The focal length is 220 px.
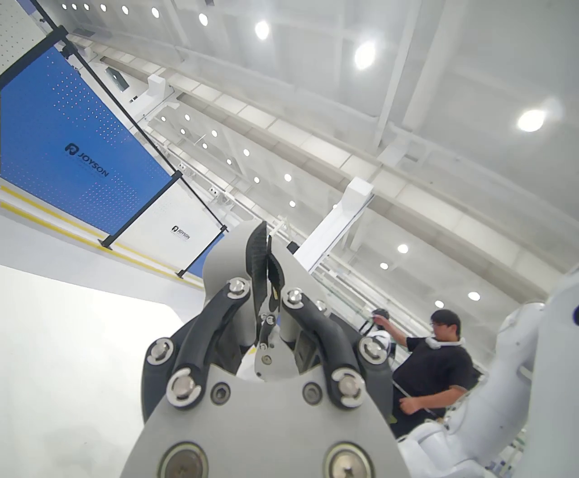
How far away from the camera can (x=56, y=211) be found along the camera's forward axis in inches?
68.72

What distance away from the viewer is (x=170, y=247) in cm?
304.6

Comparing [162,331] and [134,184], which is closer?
[162,331]

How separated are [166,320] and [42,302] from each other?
0.345 m

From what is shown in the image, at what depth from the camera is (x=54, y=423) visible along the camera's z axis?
0.707 feet

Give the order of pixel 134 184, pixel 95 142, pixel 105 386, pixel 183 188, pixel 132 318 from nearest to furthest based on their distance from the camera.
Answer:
pixel 105 386 < pixel 132 318 < pixel 95 142 < pixel 134 184 < pixel 183 188

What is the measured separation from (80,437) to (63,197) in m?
2.244

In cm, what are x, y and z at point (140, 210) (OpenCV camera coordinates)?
(-148.2, -34.7, 235.3)

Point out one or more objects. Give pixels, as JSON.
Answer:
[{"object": "thin key", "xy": [269, 247]}]

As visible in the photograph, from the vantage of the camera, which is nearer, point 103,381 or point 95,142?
point 103,381

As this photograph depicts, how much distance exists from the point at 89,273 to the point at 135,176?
3.365 ft

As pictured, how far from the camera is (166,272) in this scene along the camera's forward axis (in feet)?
10.172

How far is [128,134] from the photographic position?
1837 millimetres

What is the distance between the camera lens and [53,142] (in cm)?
147.0

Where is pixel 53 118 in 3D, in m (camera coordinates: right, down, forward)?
(-1.567, -0.874, 1.388)

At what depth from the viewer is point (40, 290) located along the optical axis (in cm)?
35.8

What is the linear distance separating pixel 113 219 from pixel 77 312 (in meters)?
2.234

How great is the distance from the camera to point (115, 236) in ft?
7.544
